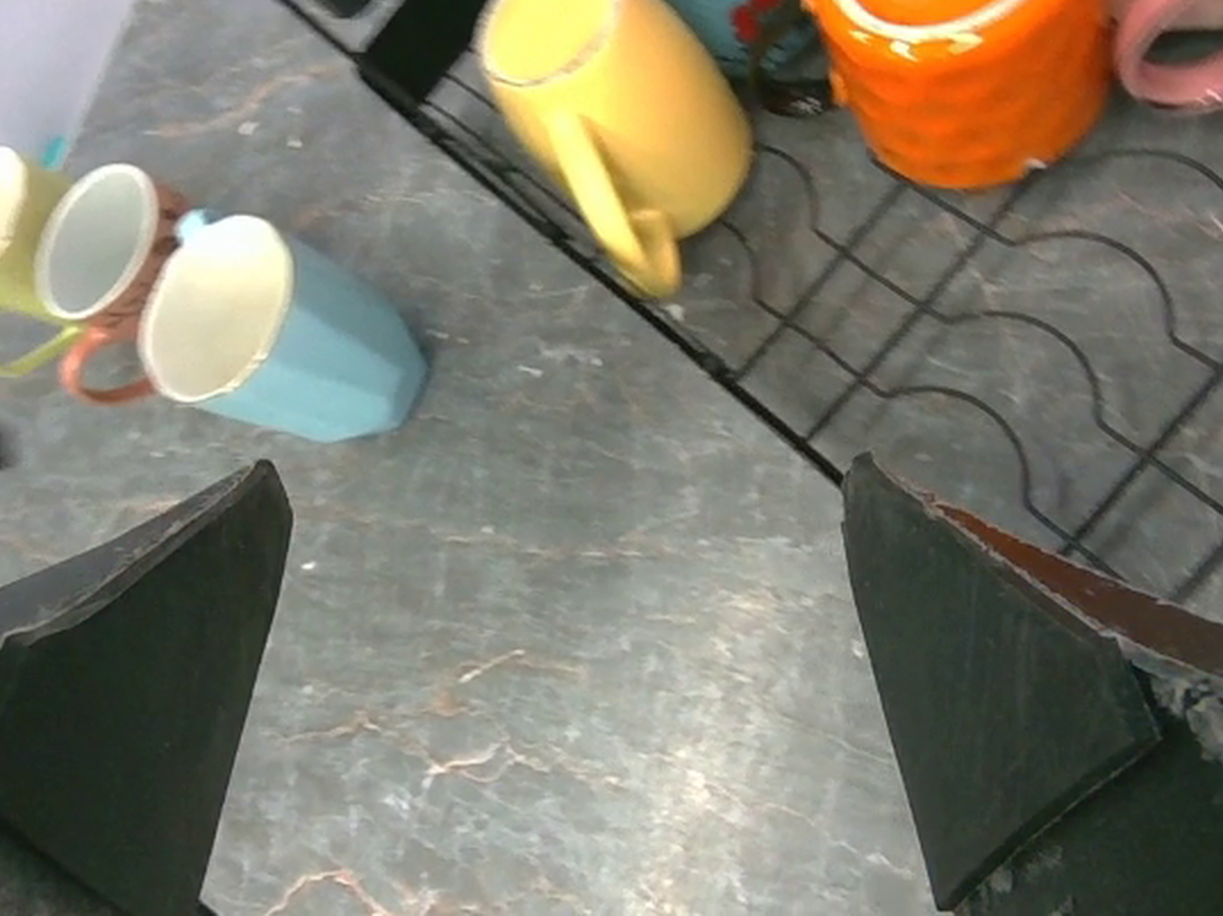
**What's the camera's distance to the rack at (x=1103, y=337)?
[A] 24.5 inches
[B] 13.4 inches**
[B] 13.4 inches

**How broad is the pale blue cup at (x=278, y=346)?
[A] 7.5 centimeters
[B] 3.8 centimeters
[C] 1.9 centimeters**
[A] 7.5 centimeters

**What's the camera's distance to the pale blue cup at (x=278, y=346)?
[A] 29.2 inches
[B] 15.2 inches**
[B] 15.2 inches

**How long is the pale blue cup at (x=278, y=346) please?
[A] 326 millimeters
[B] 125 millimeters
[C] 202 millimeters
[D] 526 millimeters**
[B] 125 millimeters

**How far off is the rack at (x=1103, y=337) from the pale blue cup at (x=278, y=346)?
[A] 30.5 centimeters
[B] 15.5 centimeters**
[A] 30.5 centimeters

